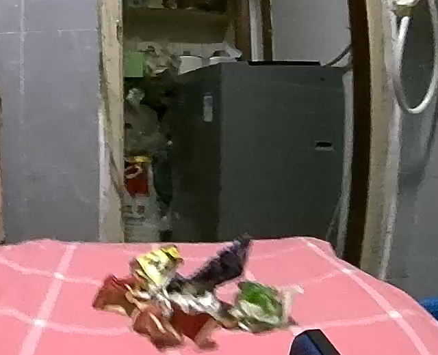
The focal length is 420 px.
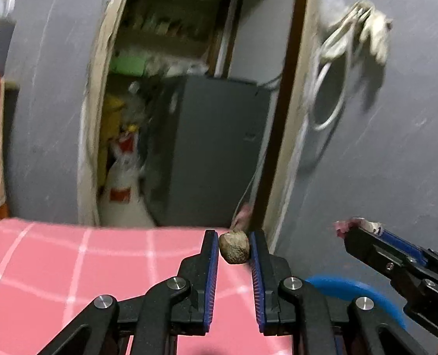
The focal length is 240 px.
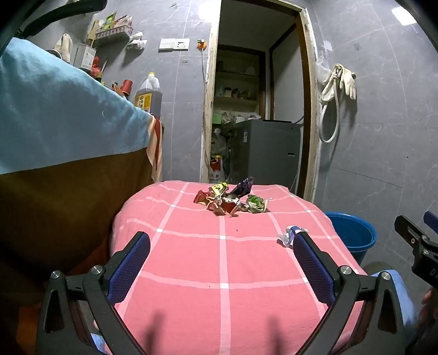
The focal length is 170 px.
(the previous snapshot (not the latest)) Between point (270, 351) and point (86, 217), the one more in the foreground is point (270, 351).
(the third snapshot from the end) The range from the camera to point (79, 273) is 42.2 cm.
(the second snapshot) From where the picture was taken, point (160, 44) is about 167.2 cm away.
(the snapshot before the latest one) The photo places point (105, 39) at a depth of 51.3 cm.
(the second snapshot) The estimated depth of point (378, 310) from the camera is 5.6 cm.
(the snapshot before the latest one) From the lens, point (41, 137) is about 51.1 cm away.
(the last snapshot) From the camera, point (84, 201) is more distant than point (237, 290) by 4.0 cm.
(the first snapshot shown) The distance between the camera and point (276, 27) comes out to 199.6 cm.
